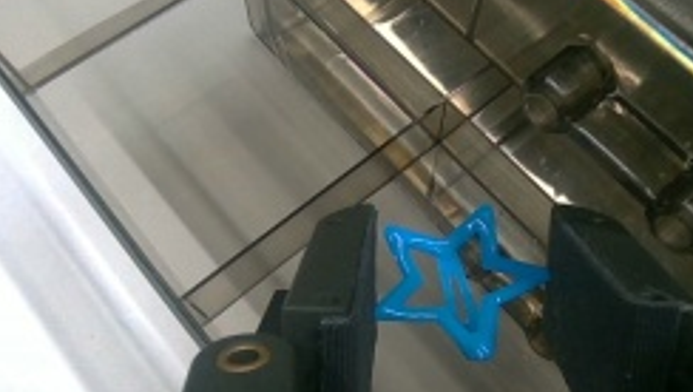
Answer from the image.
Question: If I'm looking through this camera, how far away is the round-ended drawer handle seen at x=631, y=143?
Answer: Somewhere near 3.4 inches.

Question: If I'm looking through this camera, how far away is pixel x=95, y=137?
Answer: Somewhere near 7.3 inches.

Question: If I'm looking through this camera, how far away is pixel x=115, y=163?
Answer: Somewhere near 7.2 inches.

